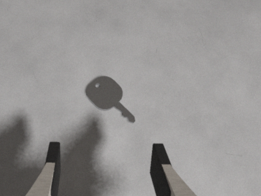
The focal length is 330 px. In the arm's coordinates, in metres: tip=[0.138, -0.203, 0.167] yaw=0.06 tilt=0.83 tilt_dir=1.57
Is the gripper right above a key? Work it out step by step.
Key: at (107, 96)
Going straight down, the gripper lands at: (93, 182)
Gap right in the picture ≈ 0.011 m
Gap up in the picture ≈ 0.068 m
Picture right, in the arm's axes = (cos(yaw), sin(yaw)) = (cos(0.06), sin(0.06)) = (0.998, 0.060)
Picture up, in the arm's axes = (-sin(yaw), cos(yaw)) = (-0.060, 0.998)
Move = gap right * picture right + gap up * picture up = 0.011 * (0.998, 0.060) + 0.068 * (-0.060, 0.998) = (0.007, 0.069) m
New position = tip + move = (0.138, -0.203) + (0.007, 0.069) = (0.145, -0.134) m
Length of the move = sqrt(0.007^2 + 0.069^2) = 0.069 m
Lined up (within 0.02 m)? 0.069 >= 0.02, so no
